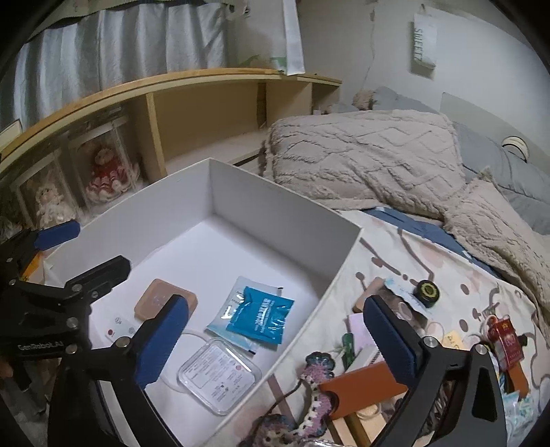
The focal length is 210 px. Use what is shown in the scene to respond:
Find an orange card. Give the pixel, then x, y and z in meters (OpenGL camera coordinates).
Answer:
(364, 383), at (0.087, -0.145, -0.159)

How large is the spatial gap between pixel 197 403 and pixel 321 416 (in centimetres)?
13.2

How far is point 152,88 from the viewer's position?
0.997 feet

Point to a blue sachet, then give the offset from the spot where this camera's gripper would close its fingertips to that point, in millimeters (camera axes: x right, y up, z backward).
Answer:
[261,315], offset (-19, -56, -110)

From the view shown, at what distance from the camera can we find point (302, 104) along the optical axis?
794mm

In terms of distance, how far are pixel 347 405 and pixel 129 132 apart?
2.101 feet

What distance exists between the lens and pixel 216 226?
36.7 centimetres

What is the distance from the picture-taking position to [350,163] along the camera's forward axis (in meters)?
0.44

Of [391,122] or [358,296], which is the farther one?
[391,122]

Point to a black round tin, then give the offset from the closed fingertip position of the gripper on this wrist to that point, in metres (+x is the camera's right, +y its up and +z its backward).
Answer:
[426,292], offset (0.243, -0.054, -0.145)

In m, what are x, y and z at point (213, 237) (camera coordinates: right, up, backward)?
(-0.106, 0.000, -0.348)

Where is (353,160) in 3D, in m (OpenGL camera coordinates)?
(0.177, 0.176, -0.448)

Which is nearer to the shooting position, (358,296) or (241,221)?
(358,296)

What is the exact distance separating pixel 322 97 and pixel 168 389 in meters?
1.33

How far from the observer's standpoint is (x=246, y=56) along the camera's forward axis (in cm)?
57.2

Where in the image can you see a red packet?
[509,340]

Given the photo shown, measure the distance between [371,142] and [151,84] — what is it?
1.788 ft

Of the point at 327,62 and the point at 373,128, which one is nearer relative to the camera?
the point at 373,128

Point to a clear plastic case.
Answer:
[220,375]

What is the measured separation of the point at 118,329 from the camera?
0.20 metres

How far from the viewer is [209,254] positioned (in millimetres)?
321

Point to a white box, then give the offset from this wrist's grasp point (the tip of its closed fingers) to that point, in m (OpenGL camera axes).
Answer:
(275,203), offset (-0.003, 0.081, -0.154)

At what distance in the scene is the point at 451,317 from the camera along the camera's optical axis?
24.3 centimetres
